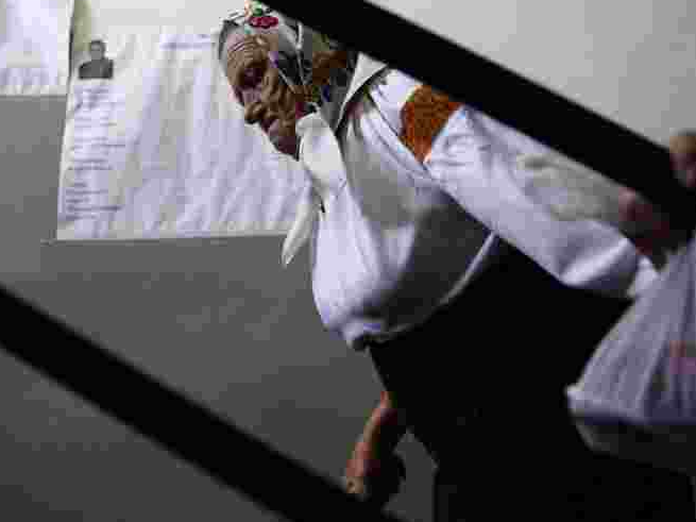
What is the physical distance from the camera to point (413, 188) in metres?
0.89

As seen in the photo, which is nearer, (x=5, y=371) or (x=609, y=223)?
(x=609, y=223)

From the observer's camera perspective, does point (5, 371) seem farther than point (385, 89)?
Yes

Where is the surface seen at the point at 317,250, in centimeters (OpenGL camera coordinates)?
(-4, 2, -111)

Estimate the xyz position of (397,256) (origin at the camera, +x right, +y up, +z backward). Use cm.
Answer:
(6, 1, -89)

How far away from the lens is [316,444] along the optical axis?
168 cm

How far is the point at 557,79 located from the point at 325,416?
0.97 meters

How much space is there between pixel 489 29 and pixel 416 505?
112 centimetres

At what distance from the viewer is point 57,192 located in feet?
5.92

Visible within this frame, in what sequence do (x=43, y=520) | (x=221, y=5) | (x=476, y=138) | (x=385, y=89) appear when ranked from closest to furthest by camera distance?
(x=476, y=138) → (x=385, y=89) → (x=43, y=520) → (x=221, y=5)

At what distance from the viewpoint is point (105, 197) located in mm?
1800

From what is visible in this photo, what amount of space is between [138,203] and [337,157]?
0.93 metres

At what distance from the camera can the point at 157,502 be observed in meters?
1.61

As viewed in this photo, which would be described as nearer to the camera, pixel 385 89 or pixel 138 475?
pixel 385 89

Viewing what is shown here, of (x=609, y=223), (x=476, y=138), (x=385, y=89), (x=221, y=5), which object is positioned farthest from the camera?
(x=221, y=5)

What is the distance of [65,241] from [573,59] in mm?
1271

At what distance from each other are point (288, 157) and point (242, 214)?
0.17 m

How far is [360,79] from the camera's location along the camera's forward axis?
997 millimetres

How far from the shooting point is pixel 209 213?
1.81m

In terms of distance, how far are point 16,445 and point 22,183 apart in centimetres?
59

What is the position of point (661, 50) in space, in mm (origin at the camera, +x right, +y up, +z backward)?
(762, 512, -1943)

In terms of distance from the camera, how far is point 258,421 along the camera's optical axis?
1.68 meters

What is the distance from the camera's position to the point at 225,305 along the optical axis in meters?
1.75
